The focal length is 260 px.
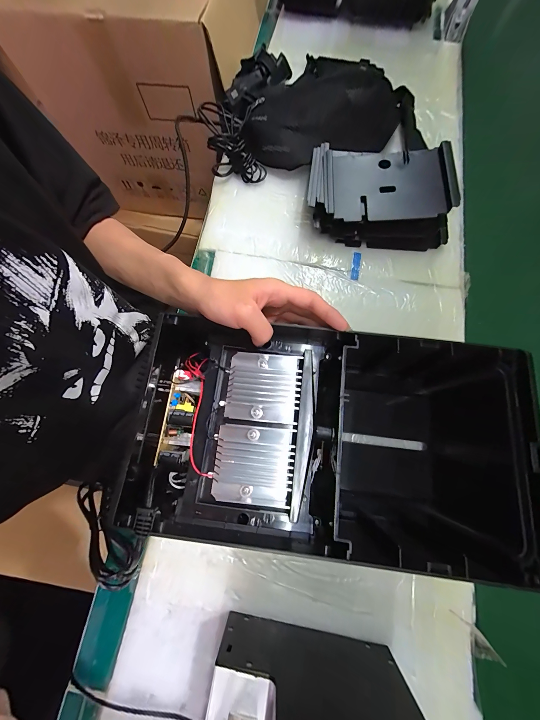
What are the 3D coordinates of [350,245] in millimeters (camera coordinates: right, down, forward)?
(131, -188, 432)

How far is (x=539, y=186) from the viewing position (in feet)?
3.02

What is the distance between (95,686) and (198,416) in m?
0.33

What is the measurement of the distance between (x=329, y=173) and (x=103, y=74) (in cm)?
51.5

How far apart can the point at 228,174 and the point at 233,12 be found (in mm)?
585

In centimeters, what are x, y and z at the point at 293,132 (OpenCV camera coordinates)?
(3.8, -37.3, 43.3)

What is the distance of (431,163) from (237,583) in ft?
2.09

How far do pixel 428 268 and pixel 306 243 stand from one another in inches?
7.76

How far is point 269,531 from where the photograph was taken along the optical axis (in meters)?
0.24

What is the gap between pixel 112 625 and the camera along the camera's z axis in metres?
0.31

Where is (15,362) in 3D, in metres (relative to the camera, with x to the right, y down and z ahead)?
(-0.196, 0.002, 0.204)

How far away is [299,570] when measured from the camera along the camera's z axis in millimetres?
316

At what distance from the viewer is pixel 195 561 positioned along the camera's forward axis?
0.32m

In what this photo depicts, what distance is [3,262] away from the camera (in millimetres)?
186

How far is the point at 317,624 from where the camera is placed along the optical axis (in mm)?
300

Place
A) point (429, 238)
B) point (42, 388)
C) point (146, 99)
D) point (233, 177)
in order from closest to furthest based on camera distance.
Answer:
point (42, 388), point (429, 238), point (233, 177), point (146, 99)

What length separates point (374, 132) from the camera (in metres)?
0.46

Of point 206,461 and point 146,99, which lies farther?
point 146,99

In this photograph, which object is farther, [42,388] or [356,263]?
[356,263]

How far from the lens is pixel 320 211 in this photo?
39.7 cm

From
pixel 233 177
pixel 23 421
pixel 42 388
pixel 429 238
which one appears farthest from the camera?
pixel 233 177

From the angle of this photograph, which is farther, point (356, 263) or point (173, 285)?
point (356, 263)

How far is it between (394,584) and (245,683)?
7.24 inches
